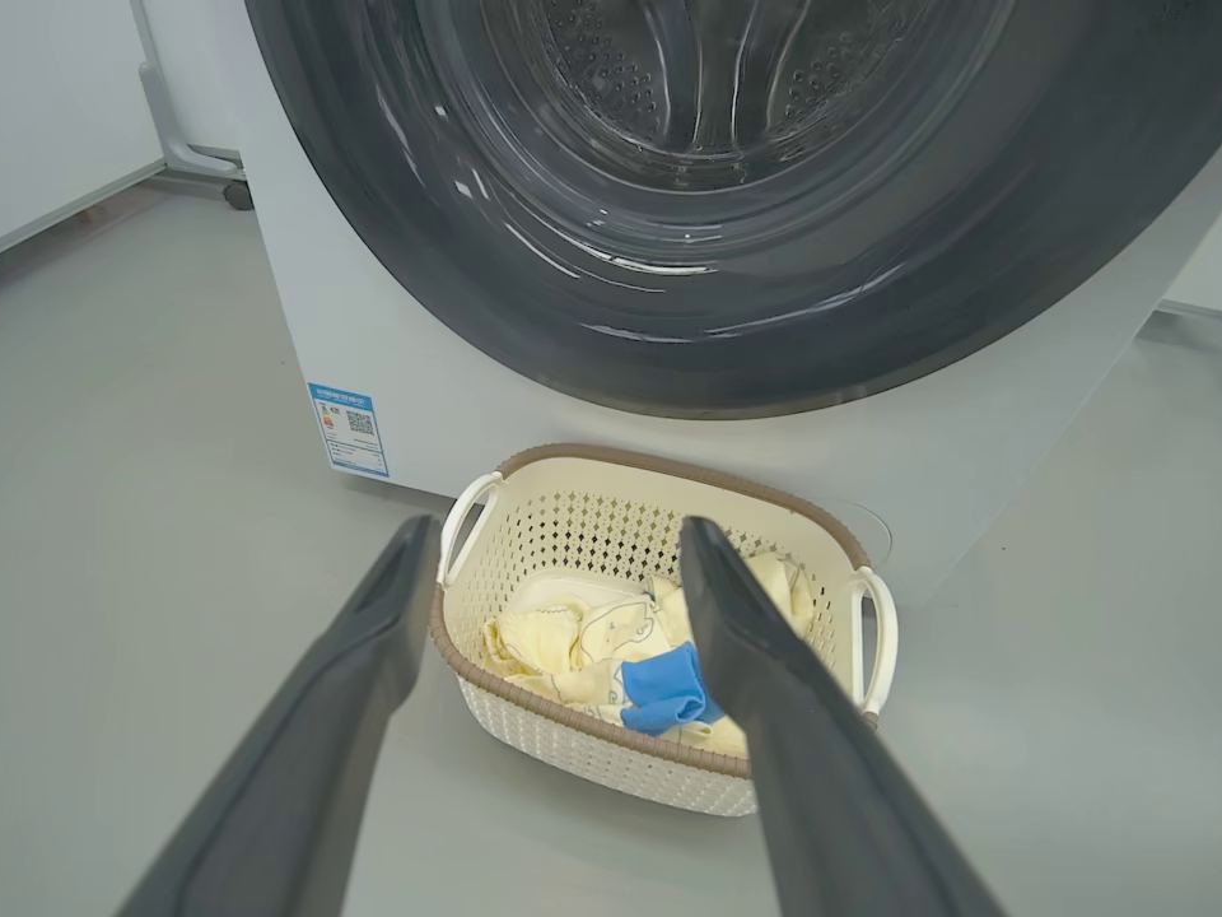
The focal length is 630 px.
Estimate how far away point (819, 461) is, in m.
0.471
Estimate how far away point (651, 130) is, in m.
0.400
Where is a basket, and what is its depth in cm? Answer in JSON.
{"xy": [575, 533], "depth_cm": 56.6}
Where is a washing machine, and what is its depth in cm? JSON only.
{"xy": [768, 240], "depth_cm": 38.4}
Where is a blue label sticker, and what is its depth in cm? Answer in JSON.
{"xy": [349, 428], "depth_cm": 59.9}
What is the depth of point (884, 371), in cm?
36.5
